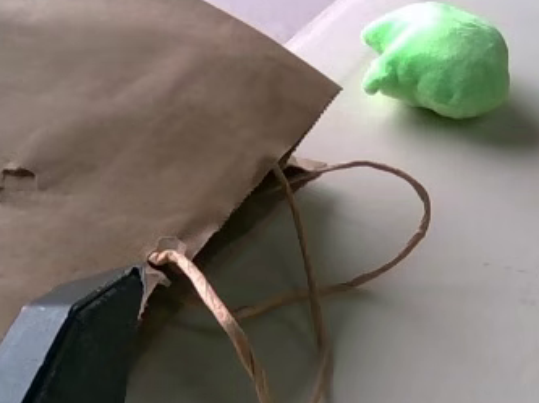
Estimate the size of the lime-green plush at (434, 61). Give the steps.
Actual size ≈ 7.5 cm
Opposite edges: (374, 61), (507, 61)
Size in the image = 507 - 374 = 133 px
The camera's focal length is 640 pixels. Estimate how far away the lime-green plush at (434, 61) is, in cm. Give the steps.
Distance from the camera = focal length * actual size / size in the image = 640 * 7.5 / 133 = 36.1 cm
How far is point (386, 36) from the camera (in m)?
0.38
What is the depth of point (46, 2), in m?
0.29
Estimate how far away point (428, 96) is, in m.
0.36
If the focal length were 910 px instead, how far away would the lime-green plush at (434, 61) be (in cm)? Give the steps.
Distance from the camera = focal length * actual size / size in the image = 910 * 7.5 / 133 = 51.3 cm
